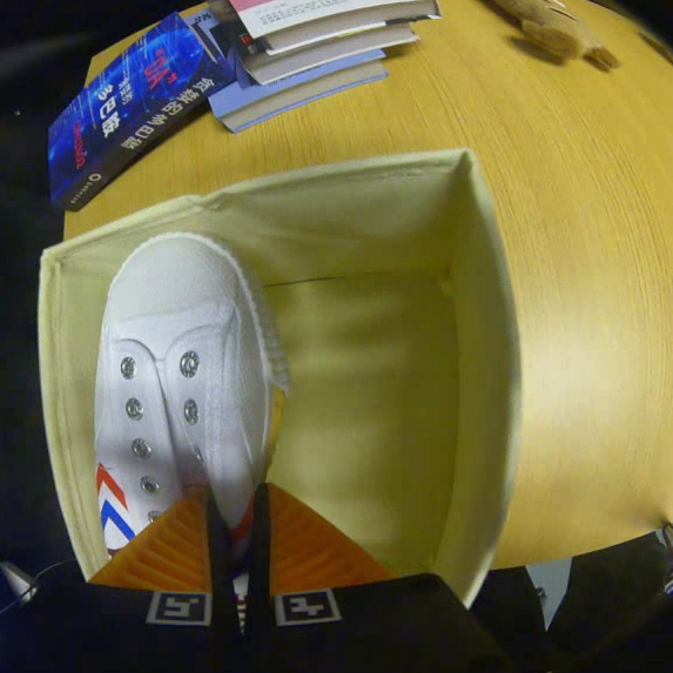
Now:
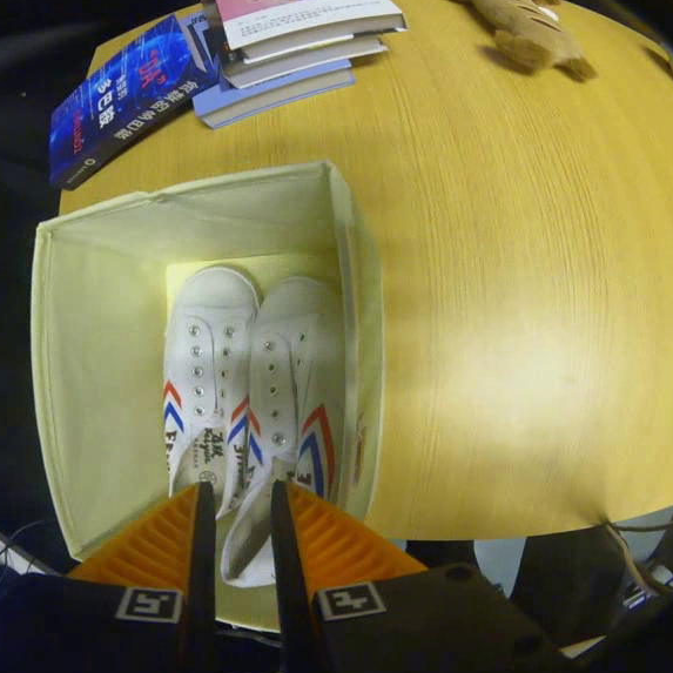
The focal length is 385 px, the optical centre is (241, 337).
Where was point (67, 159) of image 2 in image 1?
[69, 175]
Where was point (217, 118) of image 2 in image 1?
[239, 119]
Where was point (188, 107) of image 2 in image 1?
[204, 108]
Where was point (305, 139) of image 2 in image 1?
[344, 137]
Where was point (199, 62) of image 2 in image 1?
[213, 58]
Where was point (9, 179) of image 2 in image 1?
[6, 203]
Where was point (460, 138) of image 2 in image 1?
[511, 131]
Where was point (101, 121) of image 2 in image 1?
[105, 130]
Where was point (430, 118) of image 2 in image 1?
[476, 110]
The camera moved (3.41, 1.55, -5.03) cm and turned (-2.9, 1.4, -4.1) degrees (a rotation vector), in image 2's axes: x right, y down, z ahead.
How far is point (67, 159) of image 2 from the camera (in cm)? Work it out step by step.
Match in image 1: (69, 175)
Lens distortion: too large to triangulate
Depth by eye ≈ 41.6 cm
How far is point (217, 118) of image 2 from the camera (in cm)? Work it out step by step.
Match in image 1: (239, 119)
Lens distortion: too large to triangulate
Depth by eye ≈ 34.2 cm
